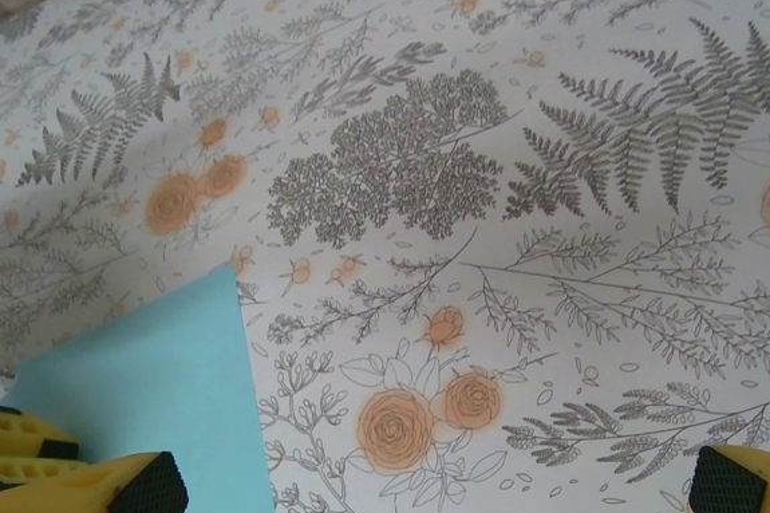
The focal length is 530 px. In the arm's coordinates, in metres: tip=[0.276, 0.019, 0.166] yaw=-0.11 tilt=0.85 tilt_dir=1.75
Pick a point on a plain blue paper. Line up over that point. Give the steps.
Plain blue paper: pixel (158, 381)
Where the gripper would land: (544, 471)
Error right in the image ≈ -0.221 m
Error up in the image ≈ 0.054 m
Image right, in the arm's axes = (cos(yaw), sin(yaw)) = (cos(-0.11), sin(-0.11)) = (0.994, -0.110)
Image up, in the arm's axes = (-sin(yaw), cos(yaw)) = (0.110, 0.994)
Move = error right × image right + error up × image up = -0.221 × (0.994, -0.110) + 0.054 × (0.110, 0.994) = (-0.214, 0.078) m
Target = tip + move = (0.276, 0.019) + (-0.214, 0.078) = (0.062, 0.097) m
Length of the move = √((-0.214)² + 0.078²) = 0.228 m
Lined up before the move (within 0.02 m)? 0.228 ≥ 0.02, so no
